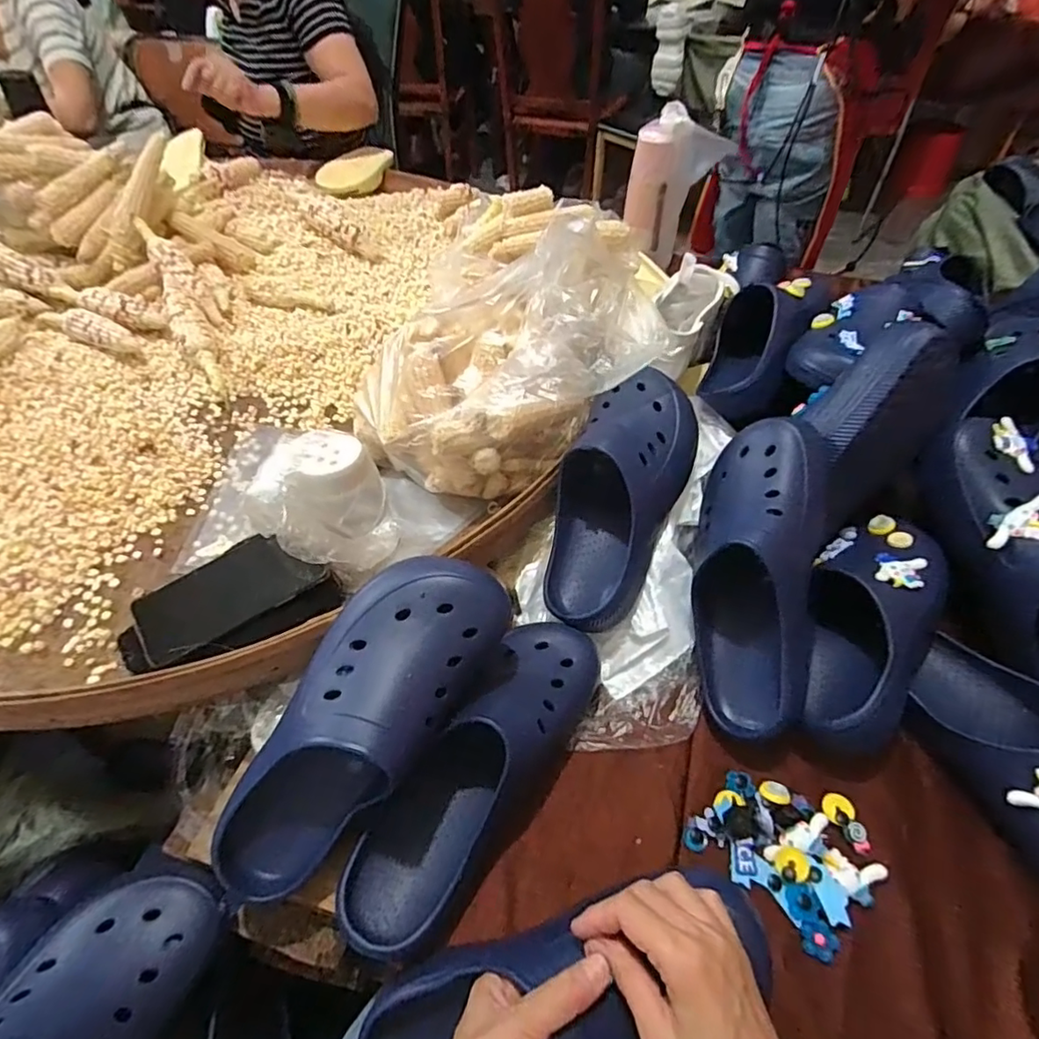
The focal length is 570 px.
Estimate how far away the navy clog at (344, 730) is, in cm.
43.0
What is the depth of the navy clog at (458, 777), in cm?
45.4
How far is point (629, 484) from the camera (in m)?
0.52
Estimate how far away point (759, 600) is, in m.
0.47
